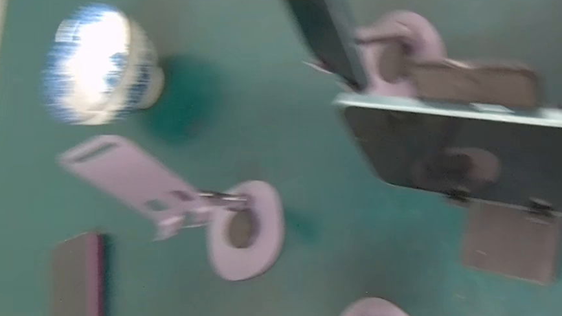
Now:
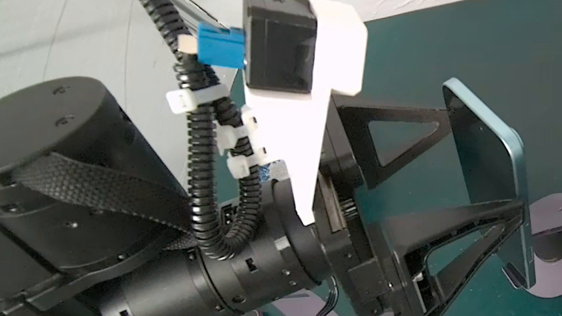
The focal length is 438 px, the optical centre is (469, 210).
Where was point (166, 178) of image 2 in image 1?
moved
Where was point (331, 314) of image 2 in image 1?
[155, 167]
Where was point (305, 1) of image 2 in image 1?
out of view
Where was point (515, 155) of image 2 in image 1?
out of view
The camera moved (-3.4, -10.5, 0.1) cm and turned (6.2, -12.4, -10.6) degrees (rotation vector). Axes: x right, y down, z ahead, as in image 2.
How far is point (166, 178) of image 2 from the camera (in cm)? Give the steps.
Same point in image 1: it moved, so can't triangulate
Depth: about 19.4 cm
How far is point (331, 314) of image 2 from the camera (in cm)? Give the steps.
Same point in image 1: (155, 167)
Lens distortion: small, but non-square pixels can throw off triangulation
Depth: about 34.7 cm
